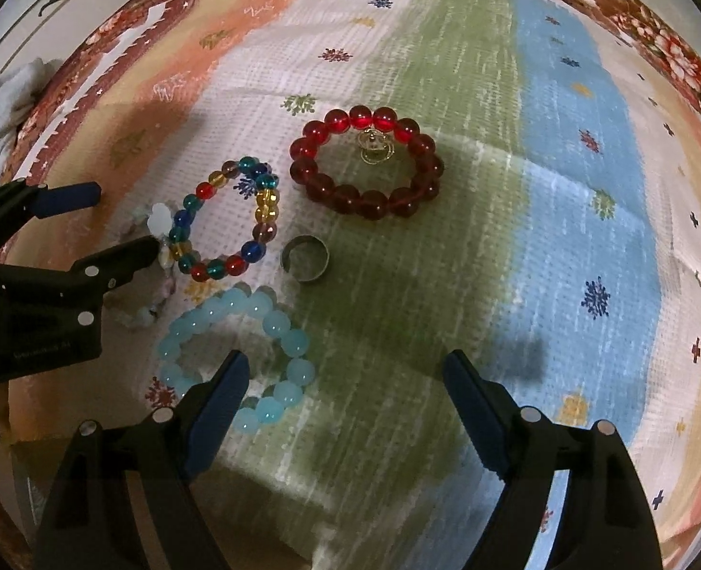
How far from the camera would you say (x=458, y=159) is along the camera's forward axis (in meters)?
0.135

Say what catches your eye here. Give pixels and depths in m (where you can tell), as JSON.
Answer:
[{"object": "crumpled white cloth", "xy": [8, 94]}, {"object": "silver ring", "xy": [307, 259]}, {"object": "dark red bracelet", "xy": [365, 160]}, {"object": "striped tablecloth", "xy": [564, 171], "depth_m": 0.130}, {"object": "multicoloured bracelet", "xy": [226, 219]}, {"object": "light blue bracelet", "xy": [272, 324]}]

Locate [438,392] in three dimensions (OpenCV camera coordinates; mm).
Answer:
(36, 44, 111)

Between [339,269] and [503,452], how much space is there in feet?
0.306

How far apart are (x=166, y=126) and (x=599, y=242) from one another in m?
0.285

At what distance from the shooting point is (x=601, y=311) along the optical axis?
4.40 inches

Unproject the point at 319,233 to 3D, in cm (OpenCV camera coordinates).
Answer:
(-1.4, -2.3, 12.9)

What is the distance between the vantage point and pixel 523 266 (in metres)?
0.120

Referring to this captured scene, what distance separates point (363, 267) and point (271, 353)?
0.175 ft

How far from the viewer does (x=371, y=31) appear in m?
0.167

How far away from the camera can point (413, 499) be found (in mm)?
100

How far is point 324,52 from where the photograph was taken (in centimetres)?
16.1

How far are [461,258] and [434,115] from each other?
0.281 feet

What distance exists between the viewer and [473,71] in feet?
0.497

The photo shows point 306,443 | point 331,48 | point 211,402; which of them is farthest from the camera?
point 331,48

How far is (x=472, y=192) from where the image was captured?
13.0 cm

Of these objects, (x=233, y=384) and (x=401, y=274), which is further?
(x=401, y=274)

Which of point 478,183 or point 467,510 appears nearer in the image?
point 467,510
